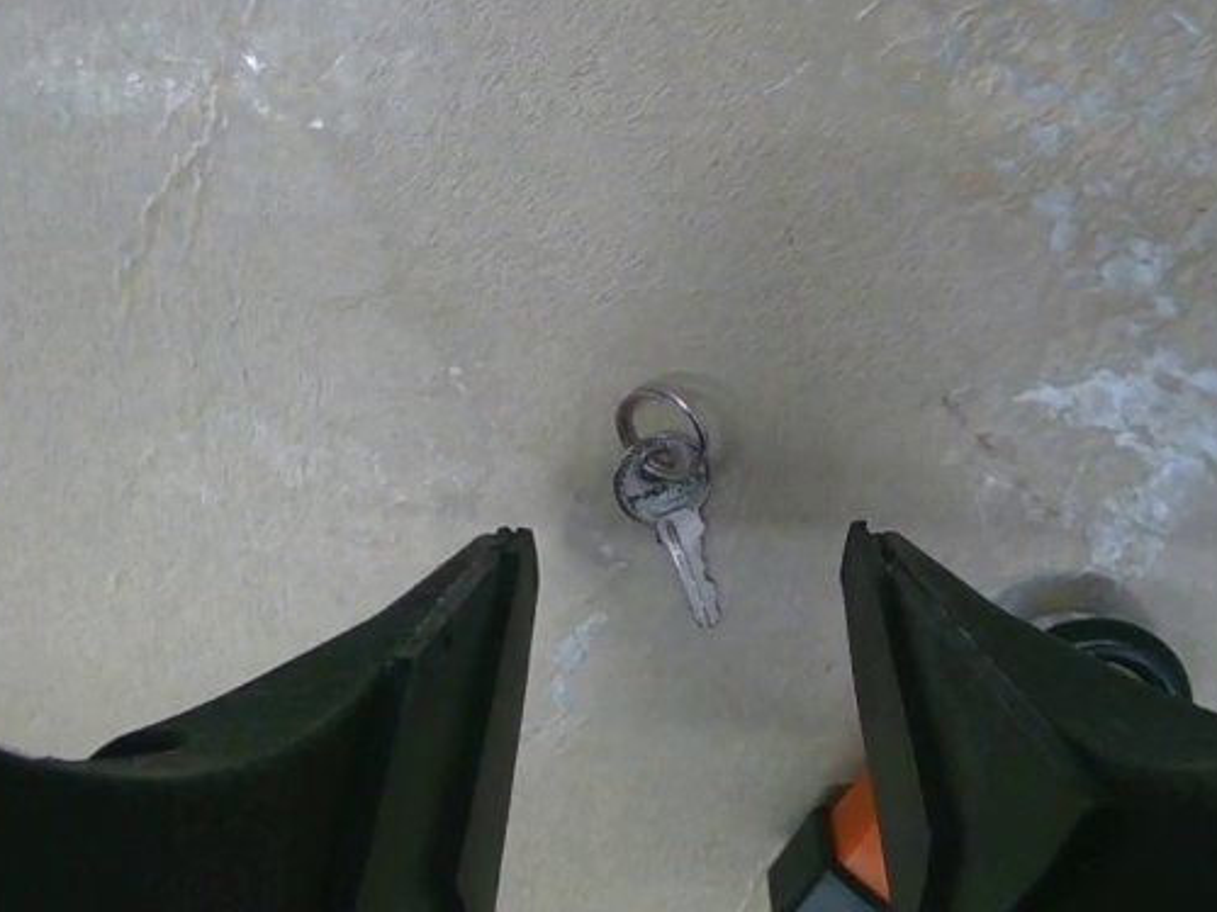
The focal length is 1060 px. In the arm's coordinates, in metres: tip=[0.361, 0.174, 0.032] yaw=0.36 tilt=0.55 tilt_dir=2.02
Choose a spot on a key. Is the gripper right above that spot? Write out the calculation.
Key: pixel (660, 475)
Where the gripper would land: (699, 481)
Gap right in the picture ≈ -0.006 m
Gap up in the picture ≈ 0.001 m
Picture right, in the arm's axes = (cos(yaw), sin(yaw)) = (cos(0.36), sin(0.36)) = (0.936, 0.352)
Picture up, in the arm's axes = (-sin(yaw), cos(yaw)) = (-0.352, 0.936)
Move = gap right · picture right + gap up · picture up = -0.006 · (0.936, 0.352) + 0.001 · (-0.352, 0.936) = (-0.006, -0.001) m
Target = tip + move = (0.361, 0.174) + (-0.006, -0.001) = (0.355, 0.173) m
Length of the move = √((-0.006)² + (-0.001)²) = 0.006 m
Lined up (within 0.02 m)? 0.006 < 0.02, so yes
